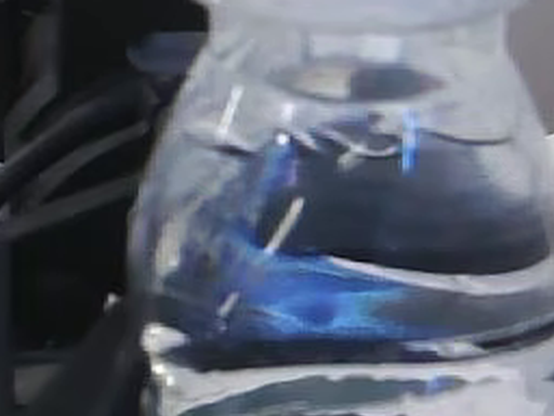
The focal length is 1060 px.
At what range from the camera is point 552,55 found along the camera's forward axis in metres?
1.452

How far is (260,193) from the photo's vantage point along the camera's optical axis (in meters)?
0.084

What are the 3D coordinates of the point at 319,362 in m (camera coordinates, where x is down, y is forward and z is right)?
(0.012, 0.084, 0.003)

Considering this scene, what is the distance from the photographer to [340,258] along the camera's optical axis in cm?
8.3

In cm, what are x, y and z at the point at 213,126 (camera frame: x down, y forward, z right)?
(-0.7, 8.6, -0.5)

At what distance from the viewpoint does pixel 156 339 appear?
0.089 meters

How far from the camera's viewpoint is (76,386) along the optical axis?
0.319ft

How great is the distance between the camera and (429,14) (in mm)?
81

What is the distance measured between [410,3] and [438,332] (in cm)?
2.6

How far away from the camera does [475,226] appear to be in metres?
0.084

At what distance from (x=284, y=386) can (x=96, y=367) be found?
2.3 centimetres

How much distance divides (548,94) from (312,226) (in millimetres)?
1453

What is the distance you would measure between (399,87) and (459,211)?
11 millimetres

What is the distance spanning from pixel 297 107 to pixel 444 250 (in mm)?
16

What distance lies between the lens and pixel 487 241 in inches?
3.31

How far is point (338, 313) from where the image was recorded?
0.273 feet

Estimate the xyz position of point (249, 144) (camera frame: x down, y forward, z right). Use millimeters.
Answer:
(-5, 84, -2)

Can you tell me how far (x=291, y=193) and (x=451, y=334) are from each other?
0.055ft
